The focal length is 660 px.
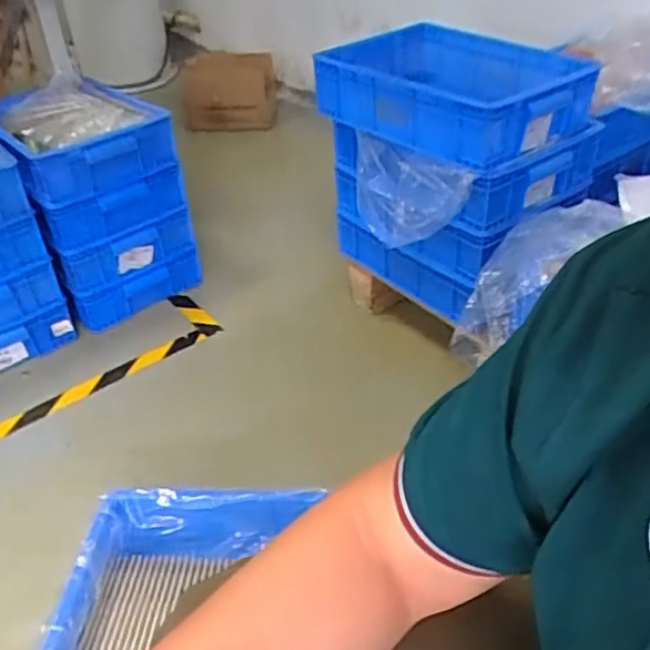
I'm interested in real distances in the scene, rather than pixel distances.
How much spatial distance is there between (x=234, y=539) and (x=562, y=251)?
2.091 feet

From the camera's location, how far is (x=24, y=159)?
116.0cm

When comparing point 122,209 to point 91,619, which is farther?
point 122,209

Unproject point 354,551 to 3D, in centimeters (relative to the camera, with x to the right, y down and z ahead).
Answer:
(1.8, 13.8, 40.0)

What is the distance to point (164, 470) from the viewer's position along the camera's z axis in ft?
4.626

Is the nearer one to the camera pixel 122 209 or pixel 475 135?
pixel 475 135

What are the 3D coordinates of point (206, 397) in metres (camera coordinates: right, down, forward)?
(-0.256, 0.157, 1.424)

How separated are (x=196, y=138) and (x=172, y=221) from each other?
665mm

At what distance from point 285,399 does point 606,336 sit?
1287mm

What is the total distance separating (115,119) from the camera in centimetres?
127.6

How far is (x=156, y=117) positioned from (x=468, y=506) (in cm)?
118.7

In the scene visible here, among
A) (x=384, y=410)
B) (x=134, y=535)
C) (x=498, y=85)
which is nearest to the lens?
(x=134, y=535)

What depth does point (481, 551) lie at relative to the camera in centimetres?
34.3

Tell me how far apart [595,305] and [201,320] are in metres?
1.263

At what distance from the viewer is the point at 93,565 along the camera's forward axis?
2.921 feet

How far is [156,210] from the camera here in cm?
137.2

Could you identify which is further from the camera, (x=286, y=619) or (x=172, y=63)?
(x=172, y=63)

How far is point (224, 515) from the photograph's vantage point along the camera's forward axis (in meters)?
0.976

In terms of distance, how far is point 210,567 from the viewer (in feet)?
3.073

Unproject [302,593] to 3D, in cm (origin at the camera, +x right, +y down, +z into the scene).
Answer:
(-1.3, 15.6, 38.1)

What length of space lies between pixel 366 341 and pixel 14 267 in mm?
771

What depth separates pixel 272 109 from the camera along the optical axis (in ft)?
7.902

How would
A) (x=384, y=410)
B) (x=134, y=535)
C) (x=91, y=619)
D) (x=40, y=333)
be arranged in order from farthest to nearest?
1. (x=384, y=410)
2. (x=40, y=333)
3. (x=134, y=535)
4. (x=91, y=619)
